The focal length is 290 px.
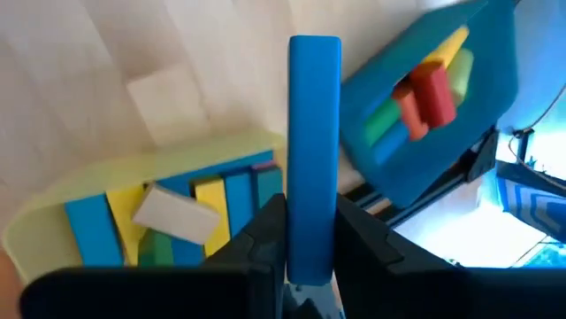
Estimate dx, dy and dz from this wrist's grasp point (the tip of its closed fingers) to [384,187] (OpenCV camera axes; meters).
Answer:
(0.088, 0.008, 0.165)

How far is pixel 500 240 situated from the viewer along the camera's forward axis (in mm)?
2376

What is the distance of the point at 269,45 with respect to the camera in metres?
0.236

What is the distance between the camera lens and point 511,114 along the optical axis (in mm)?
2018

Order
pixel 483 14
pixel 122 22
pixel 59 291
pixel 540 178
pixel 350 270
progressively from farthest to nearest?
pixel 540 178
pixel 483 14
pixel 122 22
pixel 350 270
pixel 59 291

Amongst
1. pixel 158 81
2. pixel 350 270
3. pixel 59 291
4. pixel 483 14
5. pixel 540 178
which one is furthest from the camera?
pixel 540 178

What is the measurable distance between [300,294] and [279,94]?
0.589 ft

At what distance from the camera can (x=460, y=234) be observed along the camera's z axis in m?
0.489

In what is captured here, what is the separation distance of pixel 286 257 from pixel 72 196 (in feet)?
0.493

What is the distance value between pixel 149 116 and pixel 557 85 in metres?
2.964

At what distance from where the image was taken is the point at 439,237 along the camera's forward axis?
45.7cm

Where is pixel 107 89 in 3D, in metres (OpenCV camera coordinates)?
(-0.121, -0.049, 0.197)

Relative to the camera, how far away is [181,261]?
24.6 cm

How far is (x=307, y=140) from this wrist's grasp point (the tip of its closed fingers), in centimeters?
3.4

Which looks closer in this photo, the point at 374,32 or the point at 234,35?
the point at 234,35

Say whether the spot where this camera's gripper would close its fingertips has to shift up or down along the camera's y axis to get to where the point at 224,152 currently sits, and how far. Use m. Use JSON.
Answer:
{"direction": "up", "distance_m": 0.024}

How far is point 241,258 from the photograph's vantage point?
6.0cm

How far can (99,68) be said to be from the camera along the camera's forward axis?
19.1 centimetres

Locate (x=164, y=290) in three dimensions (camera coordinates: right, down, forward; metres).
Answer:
(-0.014, 0.016, 0.035)

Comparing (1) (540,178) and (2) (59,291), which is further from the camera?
(1) (540,178)

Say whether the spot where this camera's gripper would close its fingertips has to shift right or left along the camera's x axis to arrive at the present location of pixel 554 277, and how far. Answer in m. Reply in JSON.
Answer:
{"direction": "right", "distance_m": 0.022}

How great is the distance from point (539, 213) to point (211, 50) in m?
2.898

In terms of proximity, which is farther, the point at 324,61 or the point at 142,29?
the point at 142,29

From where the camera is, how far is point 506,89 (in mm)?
298

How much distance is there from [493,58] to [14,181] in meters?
0.426

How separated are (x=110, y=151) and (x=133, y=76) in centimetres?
5.8

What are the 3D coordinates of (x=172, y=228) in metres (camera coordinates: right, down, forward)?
(-0.085, 0.053, 0.223)
